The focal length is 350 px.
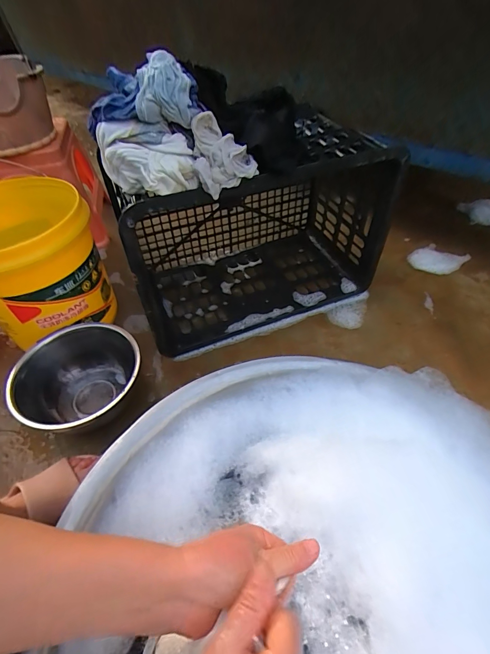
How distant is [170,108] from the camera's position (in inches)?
17.37

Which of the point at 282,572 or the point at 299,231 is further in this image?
the point at 299,231

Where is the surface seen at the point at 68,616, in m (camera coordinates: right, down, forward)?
(-0.111, 0.181, 0.219)

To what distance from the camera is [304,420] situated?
0.447m

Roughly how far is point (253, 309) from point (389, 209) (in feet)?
1.081

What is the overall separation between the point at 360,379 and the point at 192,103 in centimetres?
42.2

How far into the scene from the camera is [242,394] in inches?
19.00

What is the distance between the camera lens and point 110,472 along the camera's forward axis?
40.5 cm

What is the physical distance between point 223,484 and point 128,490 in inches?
4.30

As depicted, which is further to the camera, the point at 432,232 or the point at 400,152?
the point at 432,232

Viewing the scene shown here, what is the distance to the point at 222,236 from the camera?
33.47 inches

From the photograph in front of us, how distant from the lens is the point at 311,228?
92.6cm

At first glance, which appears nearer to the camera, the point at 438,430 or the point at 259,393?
the point at 438,430

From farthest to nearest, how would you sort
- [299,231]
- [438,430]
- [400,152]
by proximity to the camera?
[299,231] > [400,152] > [438,430]

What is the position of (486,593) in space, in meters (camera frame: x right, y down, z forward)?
(0.221, 0.243, 0.320)

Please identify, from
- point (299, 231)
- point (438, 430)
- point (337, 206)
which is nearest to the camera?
point (438, 430)

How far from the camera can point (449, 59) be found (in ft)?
2.156

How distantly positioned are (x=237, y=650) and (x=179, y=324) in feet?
1.971

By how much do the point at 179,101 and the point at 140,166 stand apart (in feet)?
0.306

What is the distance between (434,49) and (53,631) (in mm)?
961

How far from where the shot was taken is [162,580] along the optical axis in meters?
0.236

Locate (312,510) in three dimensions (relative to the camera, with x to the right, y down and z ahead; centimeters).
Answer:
(7.3, 19.8, 37.6)

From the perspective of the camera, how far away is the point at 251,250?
0.906m
